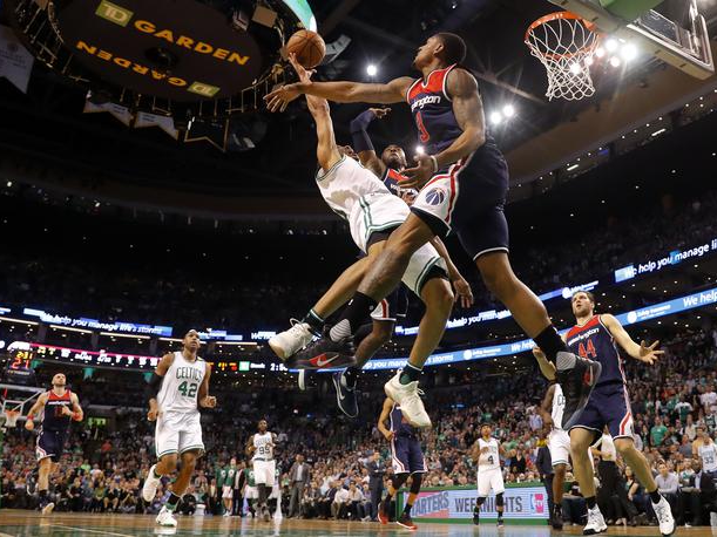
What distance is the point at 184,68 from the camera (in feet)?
40.6

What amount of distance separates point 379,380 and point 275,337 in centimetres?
3352

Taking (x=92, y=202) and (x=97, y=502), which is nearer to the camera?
(x=97, y=502)

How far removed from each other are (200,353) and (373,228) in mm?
34509

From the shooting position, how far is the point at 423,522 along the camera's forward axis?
1580 centimetres

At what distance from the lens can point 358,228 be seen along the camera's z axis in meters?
4.71

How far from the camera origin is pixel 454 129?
4.09 metres

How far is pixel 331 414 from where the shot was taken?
36.7m

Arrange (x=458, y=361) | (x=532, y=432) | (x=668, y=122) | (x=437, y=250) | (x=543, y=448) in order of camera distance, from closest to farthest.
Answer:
(x=437, y=250), (x=543, y=448), (x=532, y=432), (x=668, y=122), (x=458, y=361)

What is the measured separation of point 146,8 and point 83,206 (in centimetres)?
2546

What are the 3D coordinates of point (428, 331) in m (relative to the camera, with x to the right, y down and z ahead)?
(0.47, 0.42, 4.21)

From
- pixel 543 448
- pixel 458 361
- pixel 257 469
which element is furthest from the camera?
pixel 458 361

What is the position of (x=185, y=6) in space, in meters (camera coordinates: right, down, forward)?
(-2.98, -4.52, 10.93)

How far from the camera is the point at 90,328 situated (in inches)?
1390

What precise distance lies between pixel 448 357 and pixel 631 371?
34.2 ft

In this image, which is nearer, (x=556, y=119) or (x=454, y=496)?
(x=454, y=496)

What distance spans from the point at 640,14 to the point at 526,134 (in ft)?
69.9

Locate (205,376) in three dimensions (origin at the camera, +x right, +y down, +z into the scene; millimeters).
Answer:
(-1929, 1372, 8011)

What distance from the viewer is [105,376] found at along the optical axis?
3787 cm

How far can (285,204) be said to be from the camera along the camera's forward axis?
36.0 metres

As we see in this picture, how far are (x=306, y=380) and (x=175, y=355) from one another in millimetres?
3832

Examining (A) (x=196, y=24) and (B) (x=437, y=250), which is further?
(A) (x=196, y=24)

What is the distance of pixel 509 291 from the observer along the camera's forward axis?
3.98m
